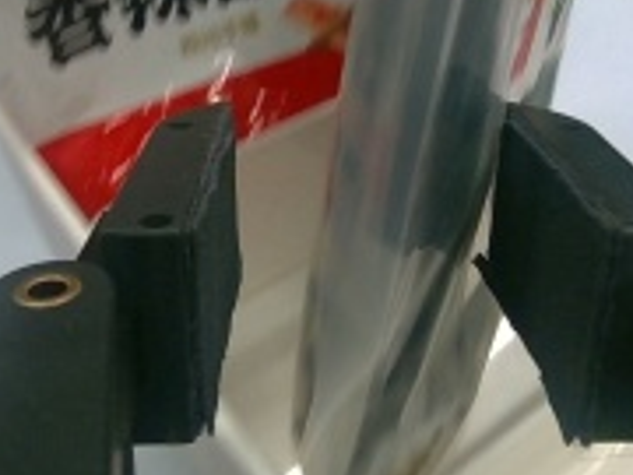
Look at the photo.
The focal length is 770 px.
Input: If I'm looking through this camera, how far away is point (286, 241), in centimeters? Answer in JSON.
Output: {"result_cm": 26.6}
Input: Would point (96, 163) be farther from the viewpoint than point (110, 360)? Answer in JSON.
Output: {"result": true}
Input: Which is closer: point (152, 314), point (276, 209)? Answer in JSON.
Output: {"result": "point (152, 314)"}
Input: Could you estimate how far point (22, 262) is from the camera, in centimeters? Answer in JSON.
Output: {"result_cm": 29.3}
